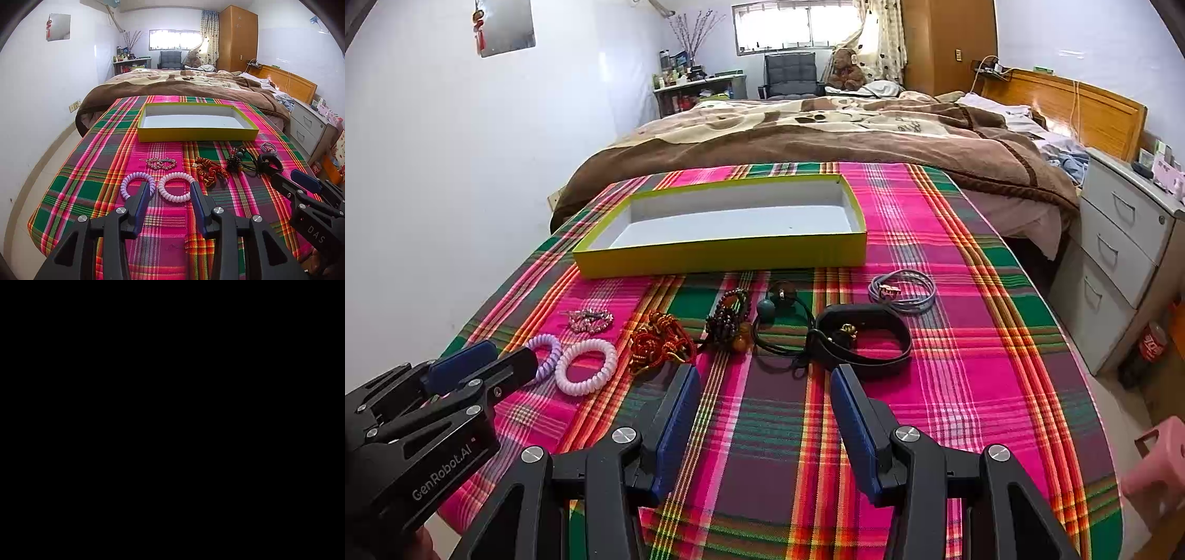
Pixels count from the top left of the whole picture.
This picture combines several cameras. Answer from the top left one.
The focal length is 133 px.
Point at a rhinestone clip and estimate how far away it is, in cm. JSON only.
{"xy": [160, 162], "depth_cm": 22.7}
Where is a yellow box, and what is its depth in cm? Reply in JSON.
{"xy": [197, 134], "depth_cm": 26.4}
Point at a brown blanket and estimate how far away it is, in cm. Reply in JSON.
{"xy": [183, 88], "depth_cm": 84.1}
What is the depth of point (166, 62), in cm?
238.8
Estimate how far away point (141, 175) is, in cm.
19.8
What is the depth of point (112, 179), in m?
0.196
